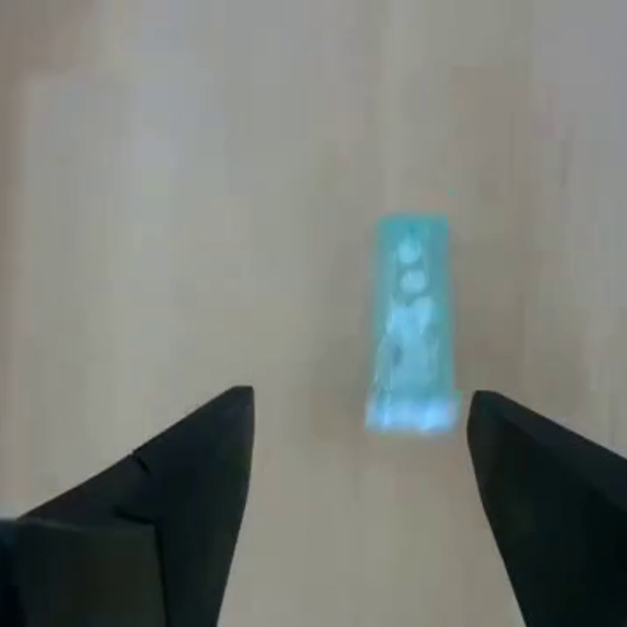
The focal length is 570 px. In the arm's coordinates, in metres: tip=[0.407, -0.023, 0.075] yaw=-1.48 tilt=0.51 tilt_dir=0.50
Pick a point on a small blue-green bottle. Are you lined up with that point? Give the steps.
Small blue-green bottle: at (411, 326)
Going straight down, the gripper lands at: (394, 403)
Error right in the picture ≈ 0.006 m
Error up in the picture ≈ 0.025 m
Picture right, in the arm's axes = (cos(yaw), sin(yaw)) = (cos(-1.48), sin(-1.48)) = (0.091, -0.996)
Picture up, in the arm's axes = (-sin(yaw), cos(yaw)) = (0.996, 0.091)
Move = error right · picture right + error up · picture up = 0.006 · (0.091, -0.996) + 0.025 · (0.996, 0.091) = (0.025, -0.004) m
New position = tip + move = (0.407, -0.023) + (0.025, -0.004) = (0.432, -0.027) m
Length of the move = √(0.025² + (-0.004)²) = 0.025 m
Lined up (within 0.02 m)? 0.025 ≥ 0.02, so no
